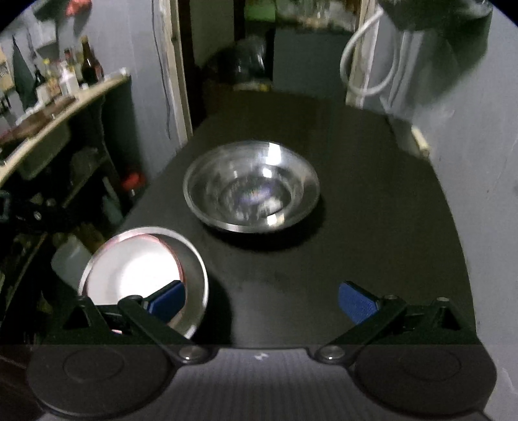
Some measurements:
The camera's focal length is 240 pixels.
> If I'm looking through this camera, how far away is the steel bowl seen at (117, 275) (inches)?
7.2
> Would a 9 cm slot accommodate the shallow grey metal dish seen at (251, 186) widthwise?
No
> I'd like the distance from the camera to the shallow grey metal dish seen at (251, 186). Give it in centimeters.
32.9
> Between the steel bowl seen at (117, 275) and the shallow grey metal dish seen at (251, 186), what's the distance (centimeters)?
20.8
